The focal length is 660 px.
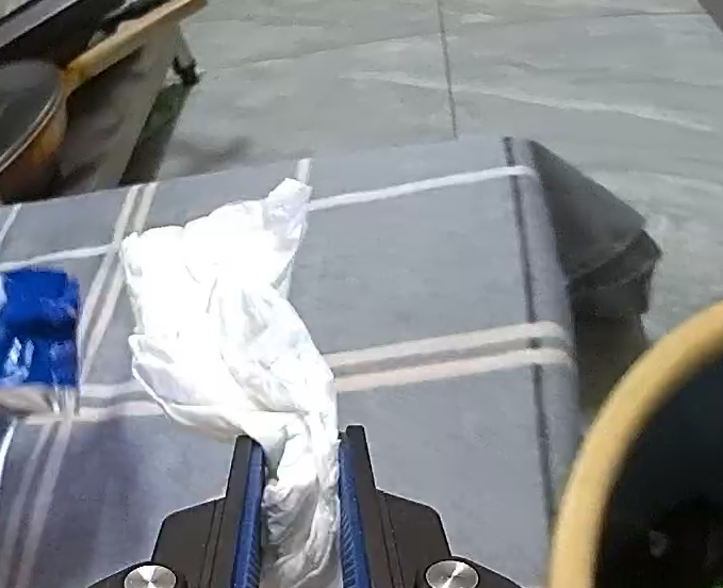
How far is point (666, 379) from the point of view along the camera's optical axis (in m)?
0.245

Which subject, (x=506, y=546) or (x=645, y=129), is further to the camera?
(x=645, y=129)

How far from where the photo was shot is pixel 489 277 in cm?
33.9

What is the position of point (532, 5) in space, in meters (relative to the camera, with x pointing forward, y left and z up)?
(0.982, -0.289, 0.471)

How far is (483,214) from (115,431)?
23.7cm

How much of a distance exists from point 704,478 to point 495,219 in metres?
0.195

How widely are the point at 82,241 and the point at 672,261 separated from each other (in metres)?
0.539

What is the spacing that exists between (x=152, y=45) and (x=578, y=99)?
0.616m

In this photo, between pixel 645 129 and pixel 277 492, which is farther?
pixel 645 129

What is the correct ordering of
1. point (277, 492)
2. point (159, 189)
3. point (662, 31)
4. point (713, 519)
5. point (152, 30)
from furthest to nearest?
point (662, 31)
point (152, 30)
point (159, 189)
point (713, 519)
point (277, 492)

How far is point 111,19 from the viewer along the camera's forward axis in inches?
30.46

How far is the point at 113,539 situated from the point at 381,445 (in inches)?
5.42

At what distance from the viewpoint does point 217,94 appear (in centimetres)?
98.8

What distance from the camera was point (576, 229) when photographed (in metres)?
0.434

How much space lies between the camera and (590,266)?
1.465 feet

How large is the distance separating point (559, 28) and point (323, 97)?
385 mm

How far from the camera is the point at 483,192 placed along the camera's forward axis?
0.380m

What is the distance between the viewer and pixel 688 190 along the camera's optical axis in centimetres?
66.1

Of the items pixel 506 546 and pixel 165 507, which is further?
pixel 165 507

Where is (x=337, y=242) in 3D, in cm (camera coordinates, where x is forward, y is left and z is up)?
(38.2, 1.4, 3.0)

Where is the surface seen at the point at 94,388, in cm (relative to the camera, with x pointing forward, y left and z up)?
(35.0, 15.2, -5.4)

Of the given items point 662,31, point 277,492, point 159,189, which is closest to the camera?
point 277,492

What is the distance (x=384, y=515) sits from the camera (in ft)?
0.304
